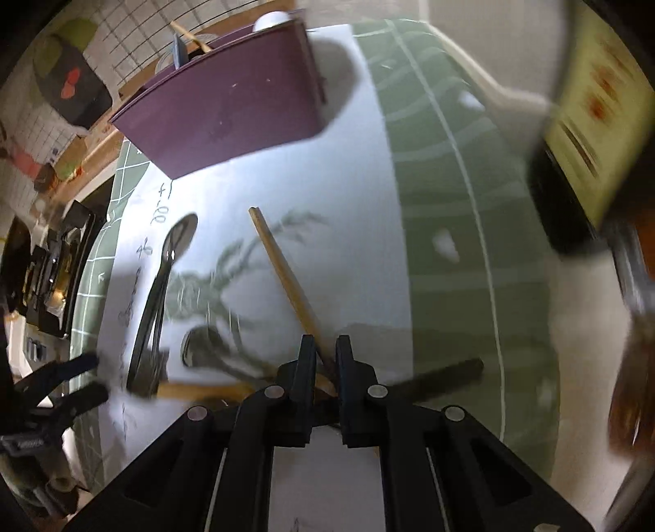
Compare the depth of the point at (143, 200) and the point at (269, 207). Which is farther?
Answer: The point at (143, 200)
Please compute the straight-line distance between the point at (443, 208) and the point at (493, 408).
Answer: 12.6 centimetres
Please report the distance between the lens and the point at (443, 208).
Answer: 14.6 centimetres
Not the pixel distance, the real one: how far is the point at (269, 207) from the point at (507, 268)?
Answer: 16.8 centimetres
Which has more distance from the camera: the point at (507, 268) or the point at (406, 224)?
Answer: The point at (406, 224)
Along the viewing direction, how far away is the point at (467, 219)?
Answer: 13.7 centimetres
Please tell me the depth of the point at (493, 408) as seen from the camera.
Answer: 10.3 centimetres
